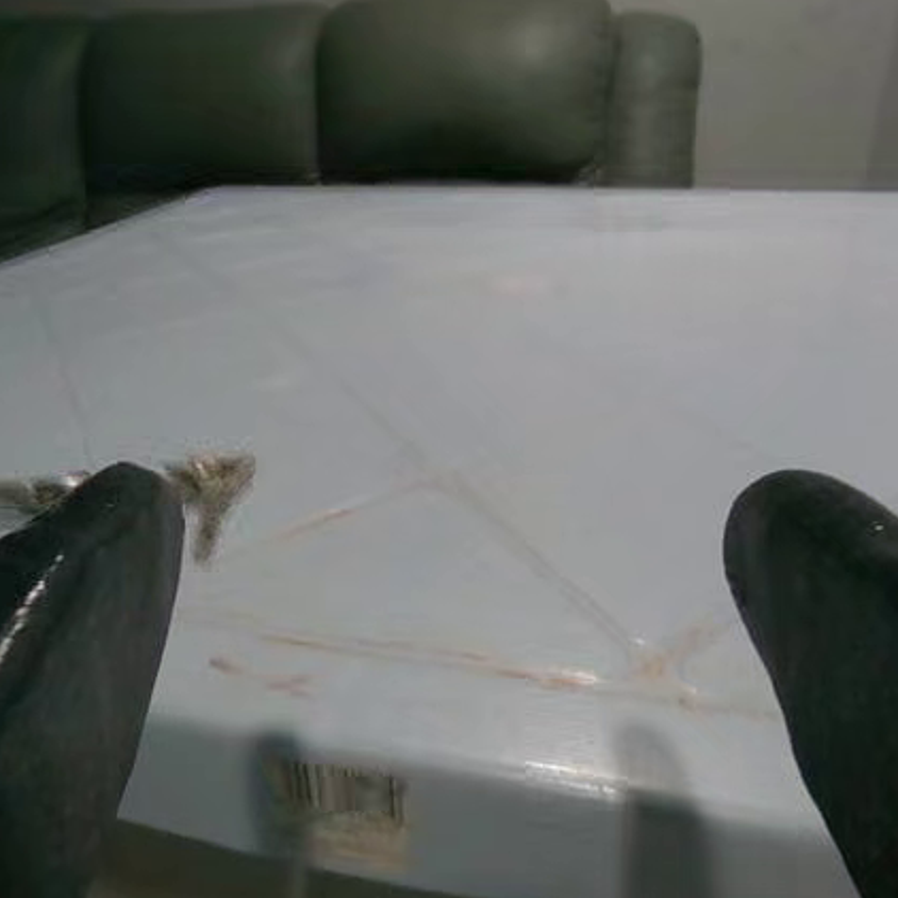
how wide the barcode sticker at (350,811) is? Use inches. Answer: about 1.1 inches
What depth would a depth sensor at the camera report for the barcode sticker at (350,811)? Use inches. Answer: about 7.0 inches
